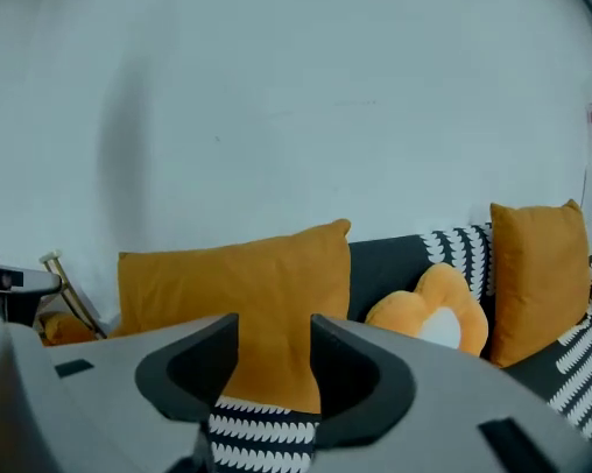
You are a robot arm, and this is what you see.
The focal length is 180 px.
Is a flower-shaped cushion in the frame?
Yes
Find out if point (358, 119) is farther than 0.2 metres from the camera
Yes
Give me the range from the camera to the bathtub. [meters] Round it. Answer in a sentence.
This photo doesn't show any bathtub.
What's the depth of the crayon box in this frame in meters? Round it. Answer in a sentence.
I can't answer that: there isn't a crayon box in the photo.
